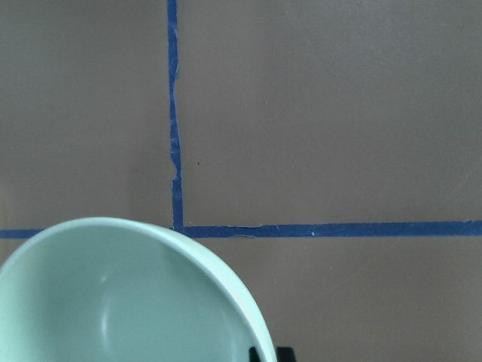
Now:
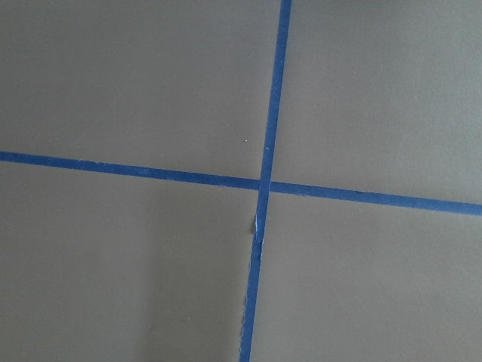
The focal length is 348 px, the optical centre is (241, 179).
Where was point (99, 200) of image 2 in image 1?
out of view
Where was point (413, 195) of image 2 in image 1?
out of view
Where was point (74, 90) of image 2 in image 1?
[428, 118]
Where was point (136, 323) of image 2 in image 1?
out of view
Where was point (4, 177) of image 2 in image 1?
[341, 259]
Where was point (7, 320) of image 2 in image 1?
out of view
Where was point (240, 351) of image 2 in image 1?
out of view
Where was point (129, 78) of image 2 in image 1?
out of view
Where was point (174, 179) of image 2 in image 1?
out of view
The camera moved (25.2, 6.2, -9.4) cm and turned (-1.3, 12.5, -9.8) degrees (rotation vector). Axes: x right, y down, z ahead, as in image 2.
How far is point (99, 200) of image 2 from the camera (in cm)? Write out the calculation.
Match in image 1: out of view, so can't triangulate
Depth ≈ 35.0 cm
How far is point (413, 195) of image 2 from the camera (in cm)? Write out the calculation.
Match in image 1: out of view, so can't triangulate
Depth ≈ 32.1 cm
